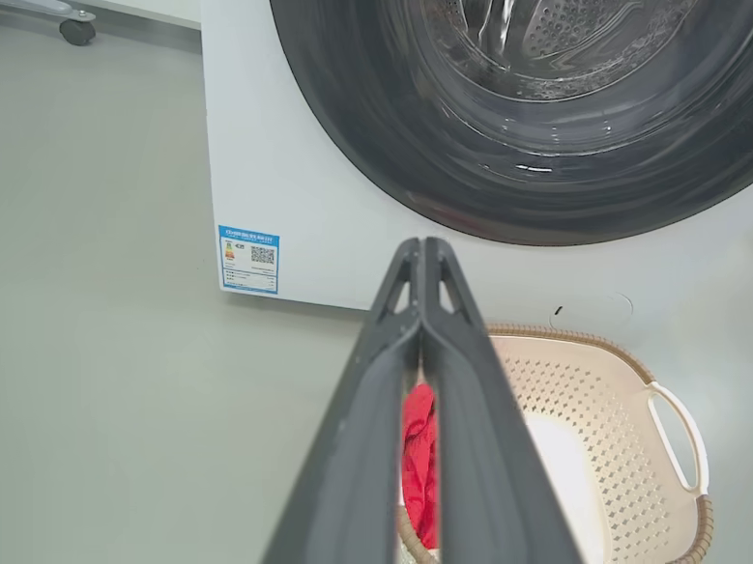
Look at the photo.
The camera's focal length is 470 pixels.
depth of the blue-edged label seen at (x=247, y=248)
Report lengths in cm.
55.2 cm.
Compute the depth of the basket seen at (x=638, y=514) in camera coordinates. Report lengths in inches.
18.6 in.
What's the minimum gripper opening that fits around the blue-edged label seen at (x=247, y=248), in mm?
68 mm.
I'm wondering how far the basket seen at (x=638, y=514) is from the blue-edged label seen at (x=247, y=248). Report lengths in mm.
510 mm.
